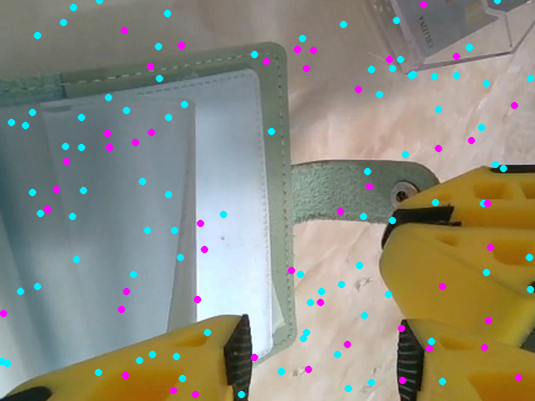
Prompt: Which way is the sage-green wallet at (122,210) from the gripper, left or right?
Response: Left

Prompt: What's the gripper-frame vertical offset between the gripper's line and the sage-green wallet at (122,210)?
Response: 0.9 centimetres up

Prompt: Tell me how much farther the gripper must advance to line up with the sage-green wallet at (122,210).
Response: 3.3 centimetres

